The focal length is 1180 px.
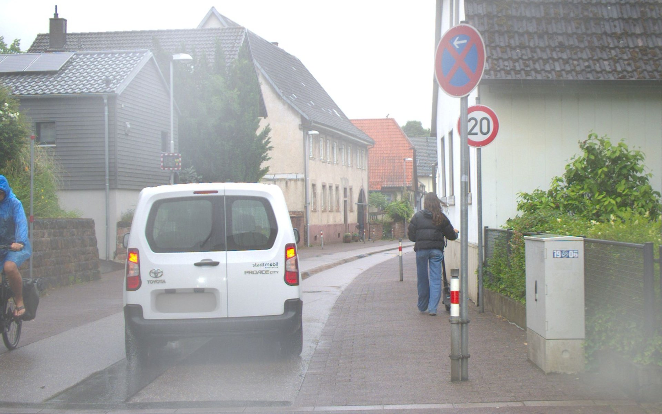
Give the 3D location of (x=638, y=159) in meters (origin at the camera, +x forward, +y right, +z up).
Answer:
(16.59, 4.35, 0.60)

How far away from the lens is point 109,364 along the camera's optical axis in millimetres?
11173

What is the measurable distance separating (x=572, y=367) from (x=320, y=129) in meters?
56.5

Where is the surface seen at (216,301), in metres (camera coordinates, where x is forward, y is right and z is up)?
(11.18, -1.06, -0.93)

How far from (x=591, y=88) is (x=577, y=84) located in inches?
10.8

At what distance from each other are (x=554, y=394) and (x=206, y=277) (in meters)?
3.88

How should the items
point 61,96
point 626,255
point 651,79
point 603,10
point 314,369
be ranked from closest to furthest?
point 626,255, point 314,369, point 651,79, point 603,10, point 61,96

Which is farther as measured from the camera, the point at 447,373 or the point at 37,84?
the point at 37,84

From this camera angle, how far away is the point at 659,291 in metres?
8.23

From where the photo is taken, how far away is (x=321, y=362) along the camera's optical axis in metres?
11.3

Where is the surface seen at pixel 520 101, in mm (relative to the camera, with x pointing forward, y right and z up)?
(17516, 2847, 1494)

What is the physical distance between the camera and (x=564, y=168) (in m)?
17.5

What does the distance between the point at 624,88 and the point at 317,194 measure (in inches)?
1897

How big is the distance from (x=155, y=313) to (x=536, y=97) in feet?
27.3

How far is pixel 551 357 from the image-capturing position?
32.1ft

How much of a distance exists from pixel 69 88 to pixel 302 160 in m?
30.1

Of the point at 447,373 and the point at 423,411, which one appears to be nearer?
the point at 423,411

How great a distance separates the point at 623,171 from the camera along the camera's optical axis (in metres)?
16.4

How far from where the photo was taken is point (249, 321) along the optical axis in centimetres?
1107

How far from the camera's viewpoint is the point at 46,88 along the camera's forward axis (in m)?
36.2

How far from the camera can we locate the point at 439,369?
32.7 ft

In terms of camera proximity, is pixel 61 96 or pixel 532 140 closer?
pixel 532 140

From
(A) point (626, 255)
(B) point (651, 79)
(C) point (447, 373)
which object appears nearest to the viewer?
(A) point (626, 255)
